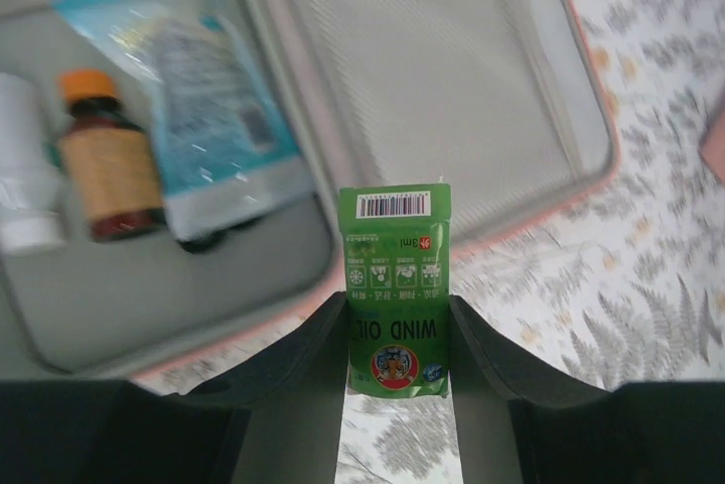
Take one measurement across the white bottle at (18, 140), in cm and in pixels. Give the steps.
Actual span ≈ 10.4 cm
Edge pixels: (16, 76), (22, 254)
Apparent span = sqrt((22 - 16)^2 + (254 - 76)^2) = 178 px
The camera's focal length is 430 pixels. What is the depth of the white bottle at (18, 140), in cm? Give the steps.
Depth = focal length * actual span / apparent span = 430 * 10.4 / 178 = 25.1 cm
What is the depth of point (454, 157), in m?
0.26
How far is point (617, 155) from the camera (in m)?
0.33
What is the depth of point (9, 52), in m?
0.28
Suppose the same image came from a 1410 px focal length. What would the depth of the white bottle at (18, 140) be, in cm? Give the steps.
Depth = focal length * actual span / apparent span = 1410 * 10.4 / 178 = 82.4 cm
